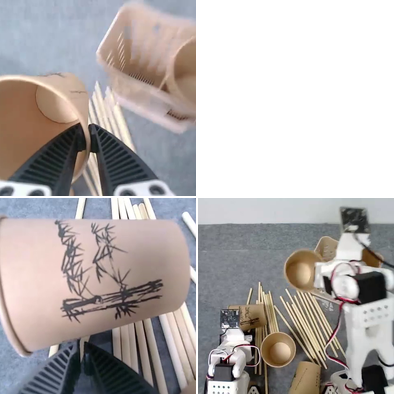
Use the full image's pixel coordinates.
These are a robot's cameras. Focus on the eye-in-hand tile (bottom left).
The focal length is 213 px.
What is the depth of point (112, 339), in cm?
15.4
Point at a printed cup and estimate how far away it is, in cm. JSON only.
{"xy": [88, 278], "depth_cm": 8.2}
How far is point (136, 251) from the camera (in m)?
0.086
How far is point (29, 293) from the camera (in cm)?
7.7
